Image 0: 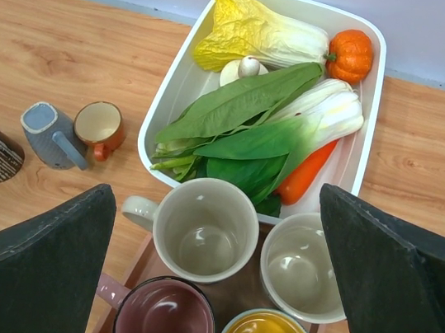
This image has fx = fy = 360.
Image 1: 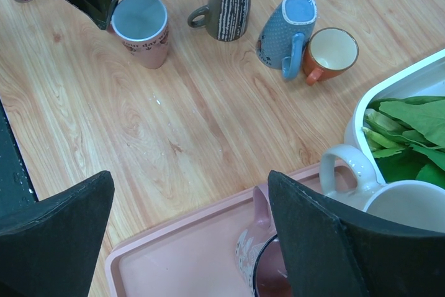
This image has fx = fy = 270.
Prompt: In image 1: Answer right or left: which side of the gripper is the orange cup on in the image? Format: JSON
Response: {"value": "right"}

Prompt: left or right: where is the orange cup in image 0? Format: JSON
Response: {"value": "left"}

